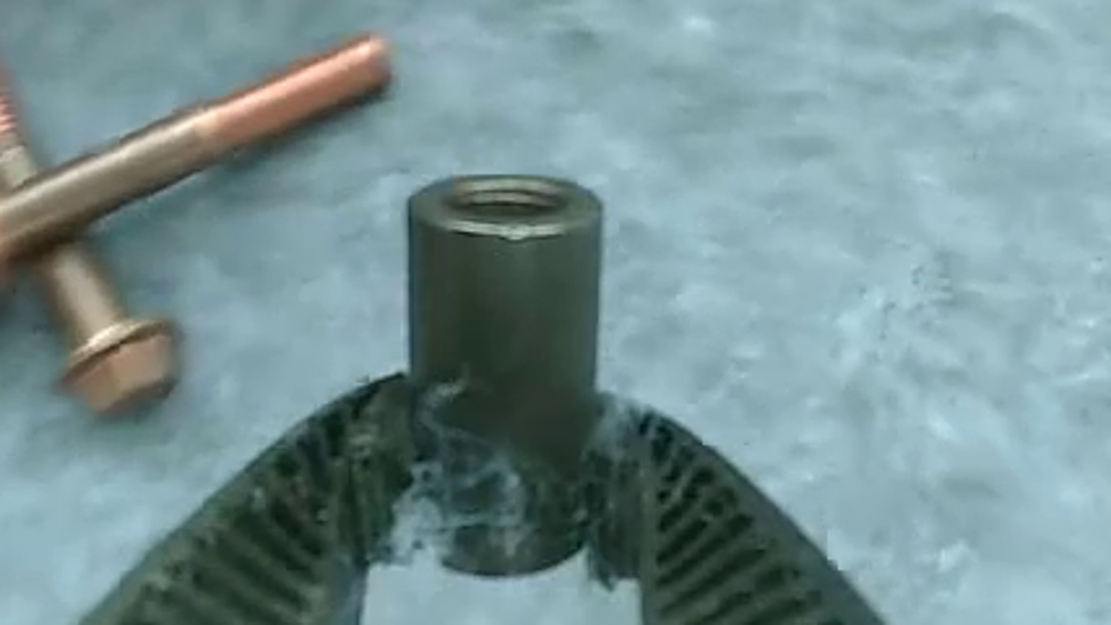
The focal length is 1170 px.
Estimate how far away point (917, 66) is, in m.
0.177
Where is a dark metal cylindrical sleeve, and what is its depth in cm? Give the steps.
Position in the image: (503, 248)
Edges: (412, 375), (594, 375)
Size in the image = 594 - 412 = 182 px
Physical size ≈ 1.7 cm
Depth = focal length × physical size / size in the image = 1170 × 1.7 / 182 = 10.9 cm
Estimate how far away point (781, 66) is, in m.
0.180
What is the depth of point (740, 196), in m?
0.179
